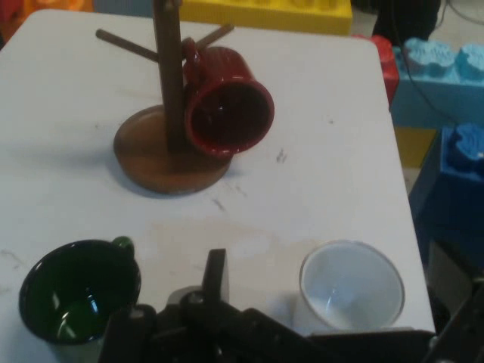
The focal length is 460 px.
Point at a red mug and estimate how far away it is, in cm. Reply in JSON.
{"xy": [229, 107], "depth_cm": 56.6}
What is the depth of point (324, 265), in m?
0.406
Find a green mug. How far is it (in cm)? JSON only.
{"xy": [88, 279], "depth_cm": 41.0}
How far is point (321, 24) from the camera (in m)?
1.059
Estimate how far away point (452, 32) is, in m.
2.029
